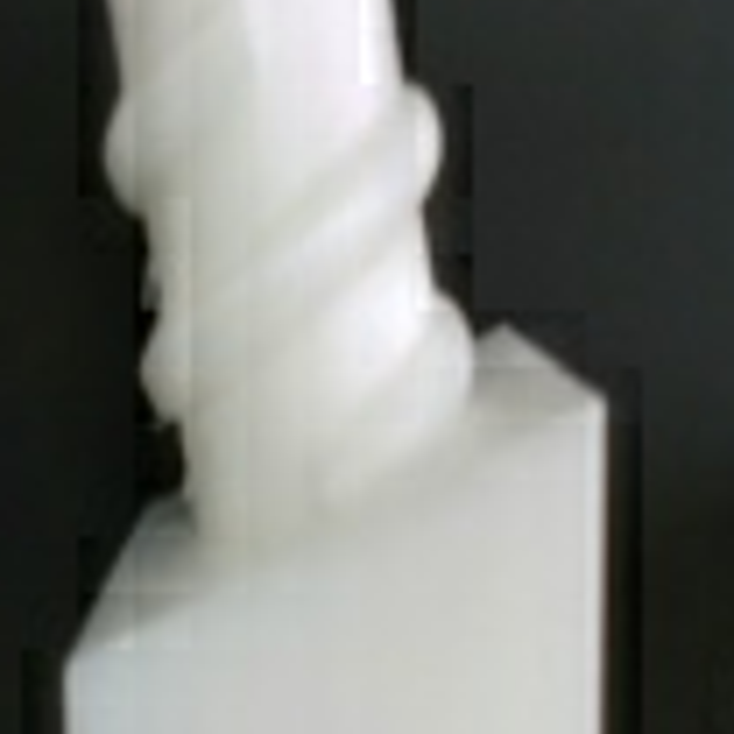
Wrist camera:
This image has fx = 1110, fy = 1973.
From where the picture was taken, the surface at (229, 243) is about 2.7 inches away.
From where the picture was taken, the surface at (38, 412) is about 4.4 inches away.
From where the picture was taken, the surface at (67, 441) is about 4.4 inches away.
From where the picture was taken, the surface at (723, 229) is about 4.5 inches away.
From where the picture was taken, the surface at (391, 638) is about 2.6 inches away.
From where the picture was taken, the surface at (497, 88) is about 4.4 inches away.
